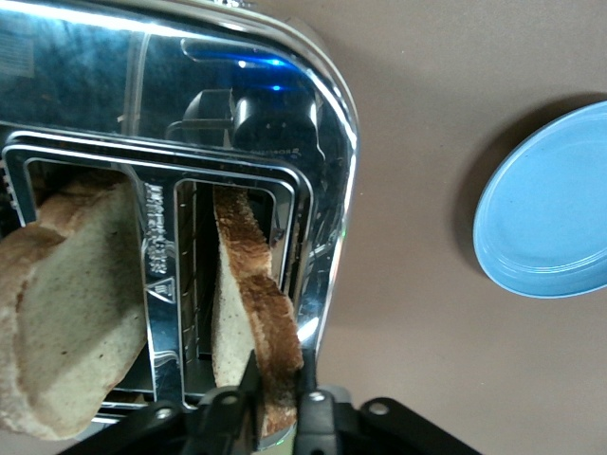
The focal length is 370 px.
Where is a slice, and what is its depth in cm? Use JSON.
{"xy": [72, 313], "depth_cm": 14.0}
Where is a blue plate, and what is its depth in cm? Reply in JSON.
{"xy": [541, 222], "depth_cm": 35.0}
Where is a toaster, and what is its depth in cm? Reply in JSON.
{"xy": [188, 97], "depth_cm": 11.4}
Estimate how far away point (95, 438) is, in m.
0.098
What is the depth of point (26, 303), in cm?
11.8
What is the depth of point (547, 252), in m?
0.367
